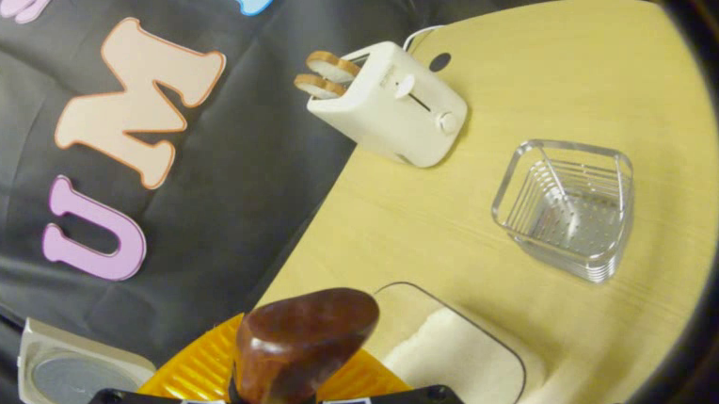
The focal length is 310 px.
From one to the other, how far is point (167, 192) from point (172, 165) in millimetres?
76

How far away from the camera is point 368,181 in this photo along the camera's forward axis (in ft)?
1.91

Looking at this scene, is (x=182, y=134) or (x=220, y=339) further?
(x=182, y=134)

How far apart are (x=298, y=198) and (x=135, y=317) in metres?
0.61

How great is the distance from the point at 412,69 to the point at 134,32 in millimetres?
624

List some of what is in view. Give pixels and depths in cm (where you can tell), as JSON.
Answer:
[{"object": "wire chopstick holder", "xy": [564, 207]}, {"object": "white toaster", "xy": [386, 100], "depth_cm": 35.1}, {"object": "wooden table", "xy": [574, 67]}, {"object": "wooden spoon", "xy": [301, 334], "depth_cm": 6.0}]

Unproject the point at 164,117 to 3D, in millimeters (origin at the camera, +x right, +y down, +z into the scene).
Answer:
(-411, -214, 527)

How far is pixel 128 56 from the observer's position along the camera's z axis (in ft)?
1.47

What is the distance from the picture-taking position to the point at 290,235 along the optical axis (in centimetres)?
74.9

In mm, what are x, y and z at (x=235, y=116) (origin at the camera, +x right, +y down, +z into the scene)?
(-267, -220, 605)

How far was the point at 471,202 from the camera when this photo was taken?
0.38 meters

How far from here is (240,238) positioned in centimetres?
69.5

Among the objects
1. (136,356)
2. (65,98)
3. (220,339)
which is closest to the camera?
(220,339)

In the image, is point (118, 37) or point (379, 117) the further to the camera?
point (118, 37)

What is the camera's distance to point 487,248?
328 millimetres

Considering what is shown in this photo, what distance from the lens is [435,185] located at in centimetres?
44.3

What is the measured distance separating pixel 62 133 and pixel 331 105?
61.8 centimetres

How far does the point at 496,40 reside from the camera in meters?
0.45
